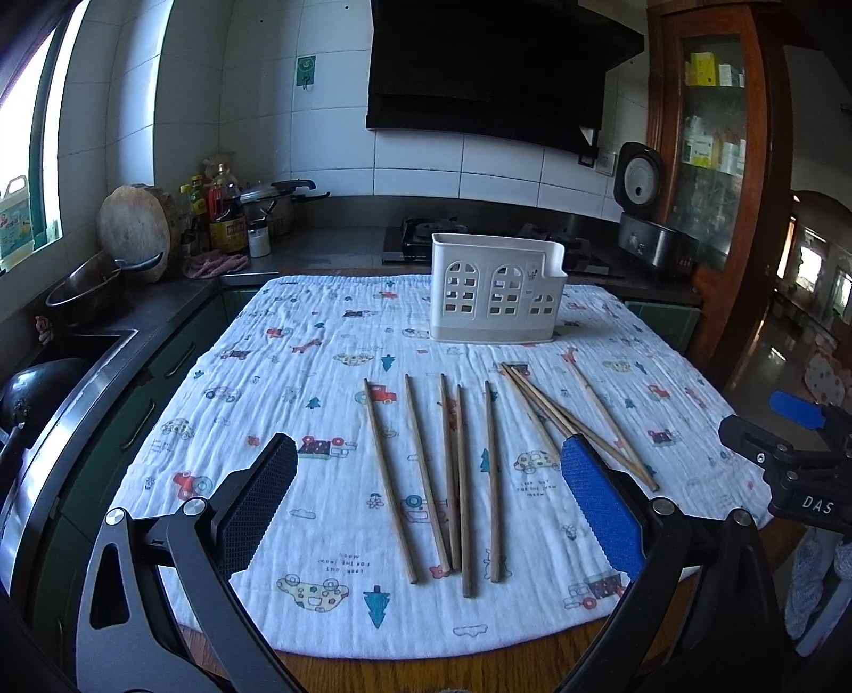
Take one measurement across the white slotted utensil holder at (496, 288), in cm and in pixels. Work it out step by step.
Actual size ≈ 15.6 cm
Opposite edges: (497, 343), (500, 237)
Apparent size = √((500 − 497)² + (343 − 237)²) = 106 px
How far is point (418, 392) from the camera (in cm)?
37.1
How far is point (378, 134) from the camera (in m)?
1.031
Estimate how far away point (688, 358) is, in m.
0.977
